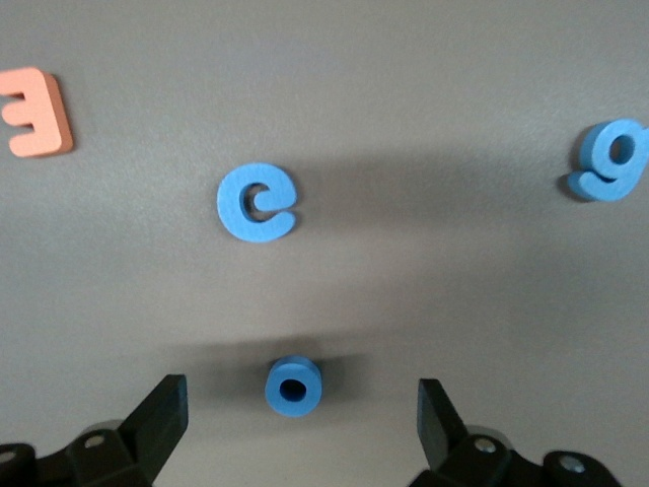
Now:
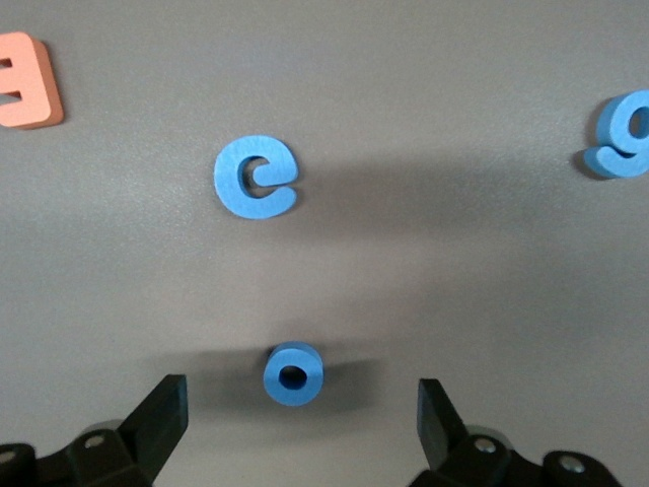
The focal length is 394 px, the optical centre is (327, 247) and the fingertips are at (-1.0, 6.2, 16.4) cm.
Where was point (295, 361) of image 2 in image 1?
[295, 375]
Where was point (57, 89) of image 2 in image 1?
[67, 121]
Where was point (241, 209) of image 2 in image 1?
[243, 233]
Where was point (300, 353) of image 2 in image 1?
[300, 368]
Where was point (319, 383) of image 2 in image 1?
[318, 394]
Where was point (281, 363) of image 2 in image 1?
[281, 377]
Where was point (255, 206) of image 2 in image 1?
[256, 230]
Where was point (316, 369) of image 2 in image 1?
[315, 382]
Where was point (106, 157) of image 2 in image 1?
[114, 183]
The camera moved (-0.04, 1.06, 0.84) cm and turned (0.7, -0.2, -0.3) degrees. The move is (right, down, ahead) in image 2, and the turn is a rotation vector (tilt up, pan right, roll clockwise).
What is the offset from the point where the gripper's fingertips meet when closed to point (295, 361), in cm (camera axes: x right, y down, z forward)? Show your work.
Match in image 1: (295, 375)
Lens distortion: small
With the camera's turn undone = (295, 375) rotated by (-0.7, 0.2, 0.3) degrees = (296, 380)
Disparity in y = 380 - 361 = 19 px
Pixels from centre = 380 - 247 = 133 px
Depth = (focal length * move down - pixels from centre * move ahead) / disparity = (394 * 1.06 - 133 * 0.84) / 19 = (417.64 - 111.72) / 19 = 305.92 / 19 = 16.1 cm
Right of the camera = (x - centre x) * depth / focal length = (295 - 327) * 16.1 / 394 = -1.3 cm
Down from the camera = (y - centre y) * depth / focal length = (361 - 247) * 16.1 / 394 = 4.7 cm
From the fingertips = (right, down, depth) - fingertips = (-1.3, 4.7, 16.1) - (-1.0, 6.2, 16.4) = (-0.3, -1.5, -0.3) cm
Would closing now pinch that exact spot? maybe
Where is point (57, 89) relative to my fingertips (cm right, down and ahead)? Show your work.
Match in image 1: (67, 121)
Lens distortion: small
With the camera's turn undone = (67, 121) rotated by (-0.7, 0.2, 0.3) degrees = (71, 125)
Disparity in y = 125 - 89 = 36 px
Pixels from centre = 125 - 247 = -122 px
Depth = (focal length * move down - pixels from centre * move ahead) / disparity = (394 * 1.06 - (-122) * 0.84) / 36 = (417.64 - (-102.48)) / 36 = 520.12 / 36 = 14.4 cm
Right of the camera = (x - centre x) * depth / focal length = (57 - 327) * 14.4 / 394 = -9.9 cm
Down from the camera = (y - centre y) * depth / focal length = (89 - 247) * 14.4 / 394 = -5.8 cm
From the fingertips = (right, down, depth) - fingertips = (-9.9, -5.8, 14.4) - (-1.0, 6.2, 16.4) = (-8.9, -12.0, -2.0) cm
Would closing now pinch that exact spot? no
